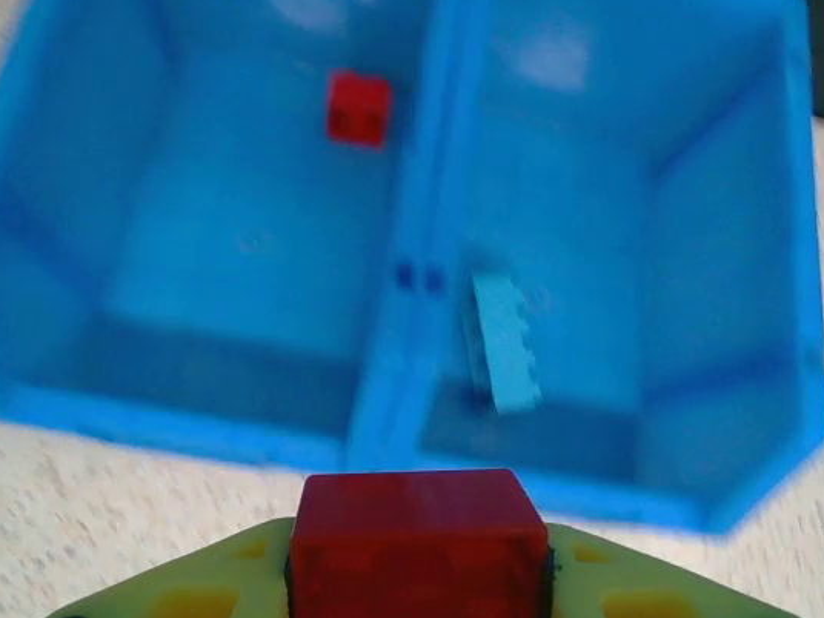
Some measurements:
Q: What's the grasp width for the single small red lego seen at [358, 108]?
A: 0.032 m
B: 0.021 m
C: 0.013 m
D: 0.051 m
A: A
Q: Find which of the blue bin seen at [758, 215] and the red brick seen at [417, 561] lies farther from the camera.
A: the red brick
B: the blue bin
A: B
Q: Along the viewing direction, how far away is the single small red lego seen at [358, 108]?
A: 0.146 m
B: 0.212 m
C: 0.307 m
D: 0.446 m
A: C
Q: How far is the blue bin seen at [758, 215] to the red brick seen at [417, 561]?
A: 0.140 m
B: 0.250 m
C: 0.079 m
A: B
